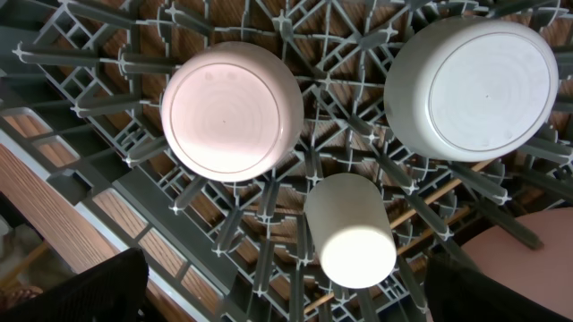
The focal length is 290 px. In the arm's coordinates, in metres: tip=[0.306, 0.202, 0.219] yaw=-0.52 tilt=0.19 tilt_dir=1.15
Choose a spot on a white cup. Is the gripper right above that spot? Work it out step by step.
White cup: at (346, 217)
Where the gripper would land: (290, 156)
Error right in the image ≈ 0.043 m
Error up in the image ≈ -0.039 m
Image right, in the arm's axes = (cos(yaw), sin(yaw)) = (cos(-0.52), sin(-0.52)) = (0.868, -0.497)
Image up, in the arm's axes = (-sin(yaw), cos(yaw)) = (0.497, 0.868)
Move = error right × image right + error up × image up = 0.043 × (0.868, -0.497) + (-0.039) × (0.497, 0.868) = (0.018, -0.055) m
New position = tip + move = (0.306, 0.202) + (0.018, -0.055) = (0.324, 0.147) m
Length of the move = √(0.018² + (-0.055)²) = 0.058 m
Lined up (within 0.02 m)? 0.058 ≥ 0.02, so no
